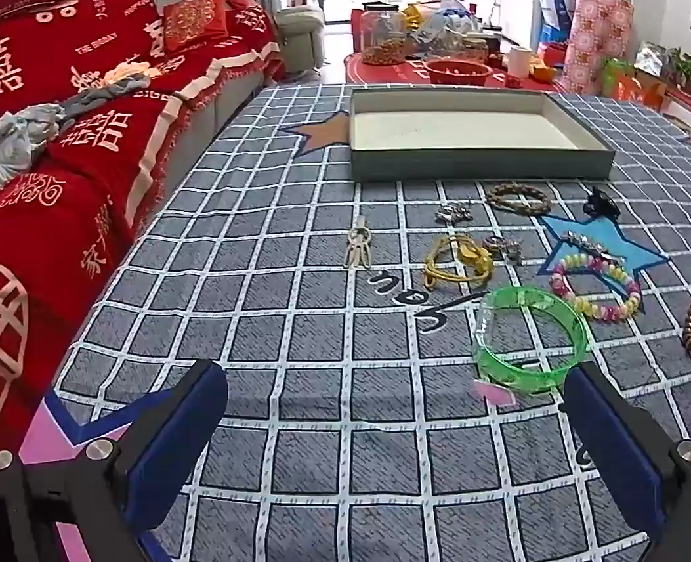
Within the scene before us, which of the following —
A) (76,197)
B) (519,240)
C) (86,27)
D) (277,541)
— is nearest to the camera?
(277,541)

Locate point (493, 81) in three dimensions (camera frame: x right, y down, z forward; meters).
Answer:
(0.433, -0.597, 1.048)

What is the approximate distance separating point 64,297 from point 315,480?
2.472 feet

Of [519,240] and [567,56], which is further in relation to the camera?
[567,56]

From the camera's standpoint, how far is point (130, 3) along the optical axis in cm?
156.7

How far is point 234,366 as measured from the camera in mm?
237

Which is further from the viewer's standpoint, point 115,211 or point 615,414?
point 115,211

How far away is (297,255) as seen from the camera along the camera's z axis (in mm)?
309

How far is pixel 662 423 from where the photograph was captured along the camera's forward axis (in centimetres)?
16.8

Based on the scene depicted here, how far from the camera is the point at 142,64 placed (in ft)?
4.148

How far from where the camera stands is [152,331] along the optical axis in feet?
0.854

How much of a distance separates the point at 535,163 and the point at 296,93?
0.427 metres

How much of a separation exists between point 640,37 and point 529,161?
2784 mm

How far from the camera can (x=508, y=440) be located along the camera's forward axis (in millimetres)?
183

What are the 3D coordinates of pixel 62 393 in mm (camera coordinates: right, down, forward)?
(-188, 77, 213)

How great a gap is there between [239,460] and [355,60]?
1400mm

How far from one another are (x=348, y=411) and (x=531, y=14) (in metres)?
3.737

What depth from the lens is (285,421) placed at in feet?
0.679

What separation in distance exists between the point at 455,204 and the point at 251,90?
2.009 m

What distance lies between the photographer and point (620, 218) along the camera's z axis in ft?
1.027

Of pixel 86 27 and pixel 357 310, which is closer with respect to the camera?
pixel 357 310

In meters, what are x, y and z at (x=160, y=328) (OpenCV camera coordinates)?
(-0.130, 0.035, 0.263)

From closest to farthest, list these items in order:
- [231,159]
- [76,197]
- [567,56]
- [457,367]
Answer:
[457,367] → [231,159] → [76,197] → [567,56]
